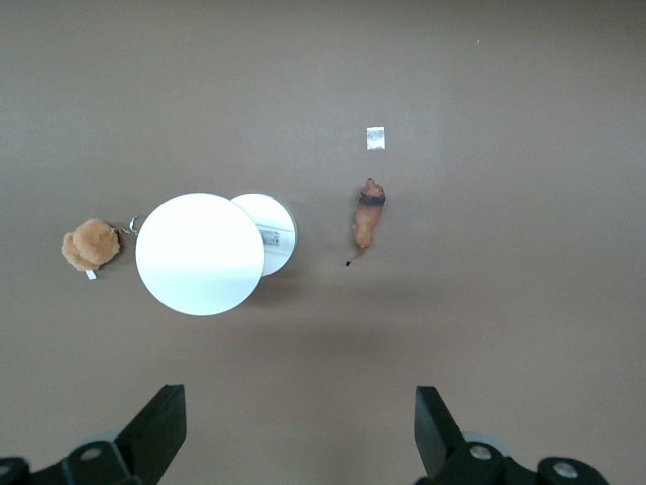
Q1. Find the distance between the spot at [328, 466] and the camera. Answer in centimetres.
A1. 63

Q2. Find the distance between the spot at [263, 193] and the camera. Answer in centimetres.
A2. 57

Q3. Find the distance between the spot at [580, 255] and the camera. Answer in centimetres.
A3. 58

Q4. Find the distance between the spot at [291, 173] and the camera. Answer in centimetres.
A4. 57

Q5. Find the distance between the spot at [586, 132] and the camera. Answer in centimetres.
A5. 56

Q6. Find the distance between the spot at [425, 428] and the camera. Answer in centimetres.
A6. 13

Q7. How much distance lies between the spot at [263, 193] and the spot at [328, 466], point to point? Answer in centimetres.
A7. 45

